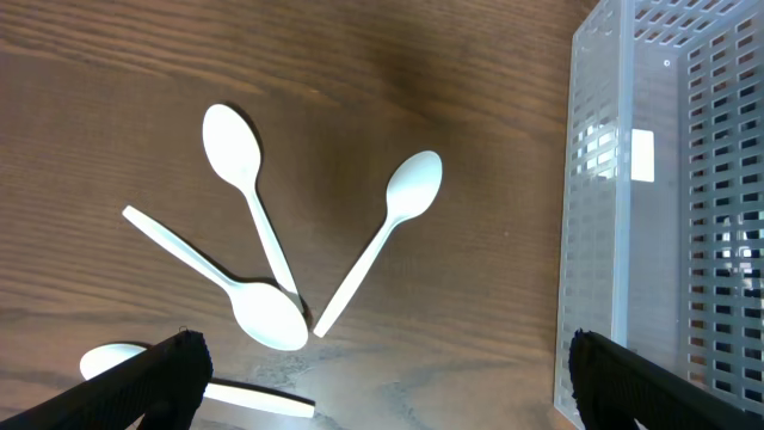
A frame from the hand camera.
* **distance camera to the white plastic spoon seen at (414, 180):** 31 centimeters
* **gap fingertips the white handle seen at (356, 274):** 20 centimeters
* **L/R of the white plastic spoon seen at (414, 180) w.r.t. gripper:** right
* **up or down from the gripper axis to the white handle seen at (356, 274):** down
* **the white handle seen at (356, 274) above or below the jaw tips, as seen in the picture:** above
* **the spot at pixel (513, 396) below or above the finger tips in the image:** below
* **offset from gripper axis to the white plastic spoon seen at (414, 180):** right by 2 centimeters and down by 4 centimeters
